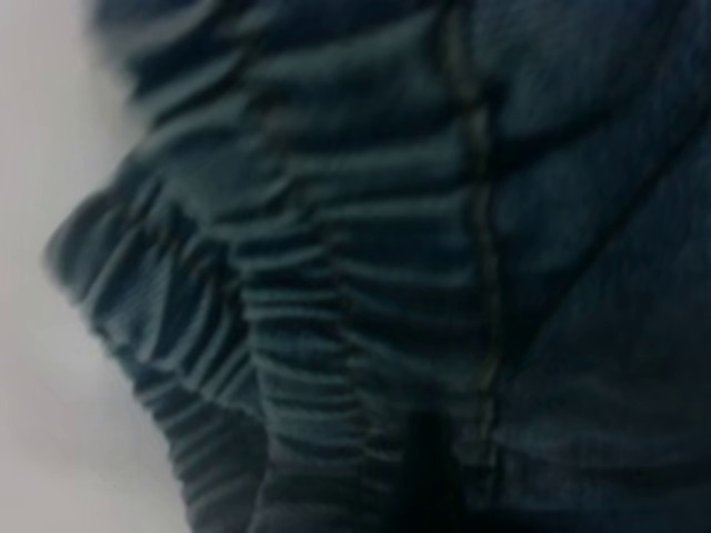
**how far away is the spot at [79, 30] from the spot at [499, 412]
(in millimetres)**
Roughly 113mm

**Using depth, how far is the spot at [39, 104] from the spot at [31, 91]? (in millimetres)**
Roughly 3mm

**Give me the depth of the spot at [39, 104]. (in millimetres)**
Roughly 145mm

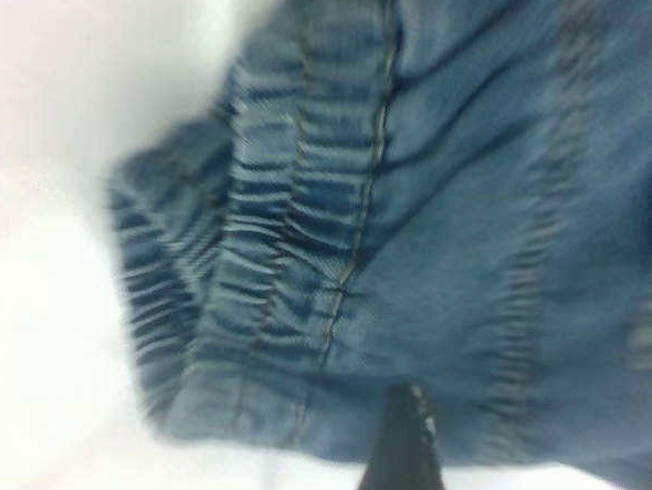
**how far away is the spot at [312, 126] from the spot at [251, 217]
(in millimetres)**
Roughly 36mm

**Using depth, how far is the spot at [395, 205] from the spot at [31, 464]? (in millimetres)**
Roughly 183mm

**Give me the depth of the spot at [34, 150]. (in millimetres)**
Roughly 235mm

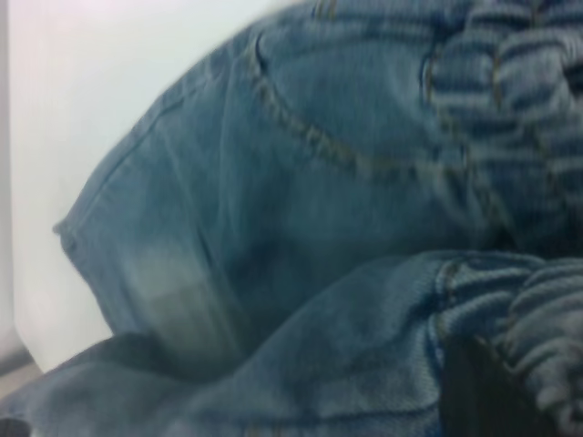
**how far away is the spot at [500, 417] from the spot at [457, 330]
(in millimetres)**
Roughly 35mm

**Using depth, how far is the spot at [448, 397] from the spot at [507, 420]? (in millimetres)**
Roughly 31mm

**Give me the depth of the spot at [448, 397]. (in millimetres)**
Roughly 118mm

